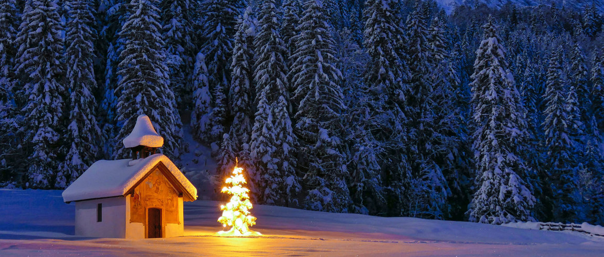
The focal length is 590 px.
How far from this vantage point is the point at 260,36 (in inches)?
1914

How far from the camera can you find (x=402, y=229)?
3346 centimetres

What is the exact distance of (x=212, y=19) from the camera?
59132mm

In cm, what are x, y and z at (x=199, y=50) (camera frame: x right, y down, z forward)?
(-1052, -803, 6051)

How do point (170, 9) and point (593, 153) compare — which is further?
point (593, 153)

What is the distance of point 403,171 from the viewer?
4724cm

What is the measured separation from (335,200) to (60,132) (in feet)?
72.5

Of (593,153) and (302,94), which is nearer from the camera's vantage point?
(302,94)

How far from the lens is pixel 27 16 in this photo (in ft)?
159

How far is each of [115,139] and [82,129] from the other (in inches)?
192

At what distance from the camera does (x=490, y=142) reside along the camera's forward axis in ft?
139

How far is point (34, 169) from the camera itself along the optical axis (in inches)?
1715

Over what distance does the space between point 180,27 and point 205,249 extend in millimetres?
41265

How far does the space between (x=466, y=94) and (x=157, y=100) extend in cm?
4414

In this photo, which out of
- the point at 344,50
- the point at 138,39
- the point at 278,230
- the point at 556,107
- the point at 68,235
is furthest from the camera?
the point at 556,107

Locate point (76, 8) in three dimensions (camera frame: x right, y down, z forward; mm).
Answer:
(-18688, -9962, 48689)

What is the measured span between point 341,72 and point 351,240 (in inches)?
943

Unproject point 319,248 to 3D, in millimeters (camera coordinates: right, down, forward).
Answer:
(575, 3979, 19552)

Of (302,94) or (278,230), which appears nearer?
(278,230)

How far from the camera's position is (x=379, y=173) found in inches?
1794

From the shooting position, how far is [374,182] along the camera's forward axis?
4506 centimetres

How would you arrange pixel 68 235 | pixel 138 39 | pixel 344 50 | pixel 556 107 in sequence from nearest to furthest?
pixel 68 235
pixel 138 39
pixel 344 50
pixel 556 107

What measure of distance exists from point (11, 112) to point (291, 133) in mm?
23112
